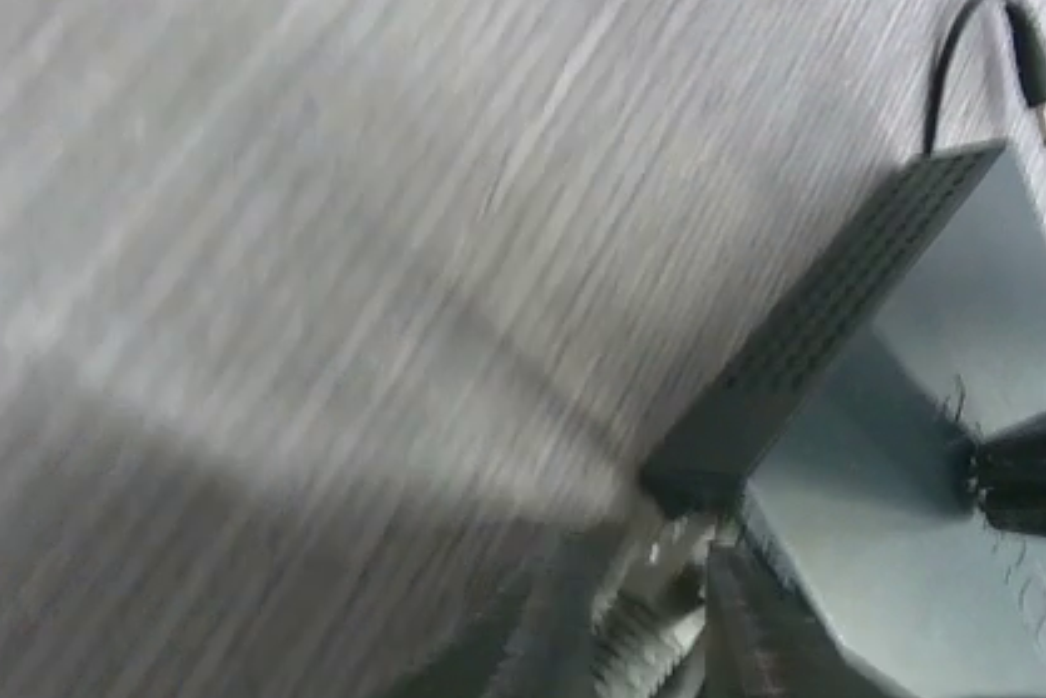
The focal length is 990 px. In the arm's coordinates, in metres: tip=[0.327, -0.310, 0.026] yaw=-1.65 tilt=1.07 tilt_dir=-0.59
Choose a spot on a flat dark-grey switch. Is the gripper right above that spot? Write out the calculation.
Flat dark-grey switch: pixel (916, 460)
Where the gripper would land: (593, 553)
Error right in the image ≈ 0.053 m
Error up in the image ≈ 0.015 m
Image right, in the arm's axes = (cos(yaw), sin(yaw)) = (cos(-1.65), sin(-1.65)) = (-0.079, -0.997)
Image up, in the arm's axes = (-sin(yaw), cos(yaw)) = (0.997, -0.079)
Move = error right × image right + error up × image up = 0.053 × (-0.079, -0.997) + 0.015 × (0.997, -0.079) = (0.011, -0.054) m
New position = tip + move = (0.327, -0.310) + (0.011, -0.054) = (0.338, -0.364) m
Distance to move = √(0.011² + (-0.054)²) = 0.055 m
Lined up (within 0.02 m)? 0.055 ≥ 0.02, so no
